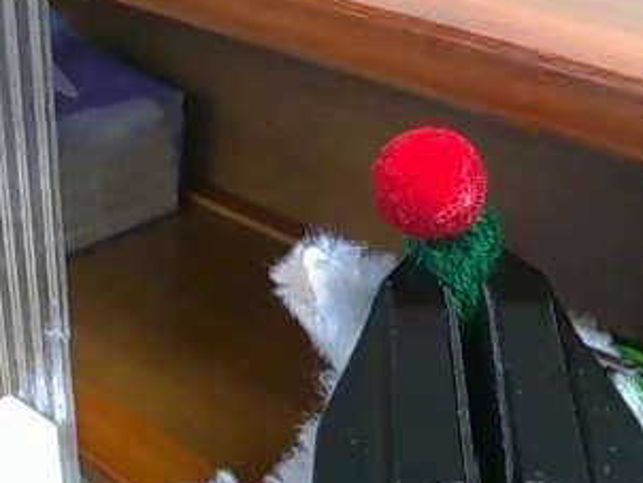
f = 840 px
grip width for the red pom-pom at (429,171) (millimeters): 14
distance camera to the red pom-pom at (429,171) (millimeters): 103
